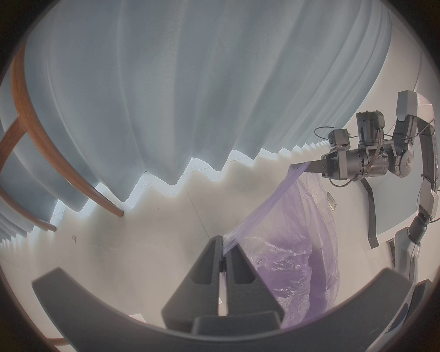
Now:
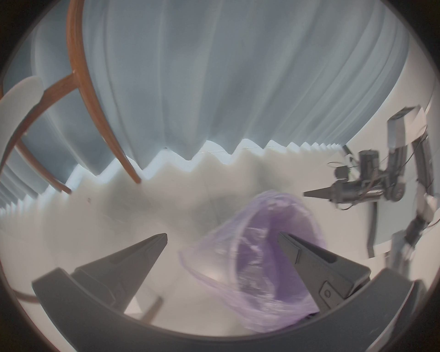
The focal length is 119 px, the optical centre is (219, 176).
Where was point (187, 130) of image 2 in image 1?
[164, 153]
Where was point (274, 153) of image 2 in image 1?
[266, 161]
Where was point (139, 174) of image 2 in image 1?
[120, 206]
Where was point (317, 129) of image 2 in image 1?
[308, 130]
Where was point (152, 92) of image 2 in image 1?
[116, 114]
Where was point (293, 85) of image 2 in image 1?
[282, 86]
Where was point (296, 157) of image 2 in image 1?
[288, 161]
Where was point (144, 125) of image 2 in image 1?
[114, 154]
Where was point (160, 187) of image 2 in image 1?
[144, 218]
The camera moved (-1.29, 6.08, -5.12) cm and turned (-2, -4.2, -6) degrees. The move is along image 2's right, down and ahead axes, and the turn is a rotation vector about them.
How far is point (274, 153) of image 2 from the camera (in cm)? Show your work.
In image 1: (266, 161)
Lens distortion: small
Corrected for the turn = (266, 161) rotated by (2, 4.2, 6) degrees = (278, 162)
Shift in y = 162 - 153 = 9 px, too small to triangulate
Depth by eye ≈ 71.5 cm
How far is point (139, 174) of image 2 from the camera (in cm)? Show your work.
In image 1: (120, 206)
Lens distortion: too large to triangulate
Depth by eye ≈ 41.7 cm
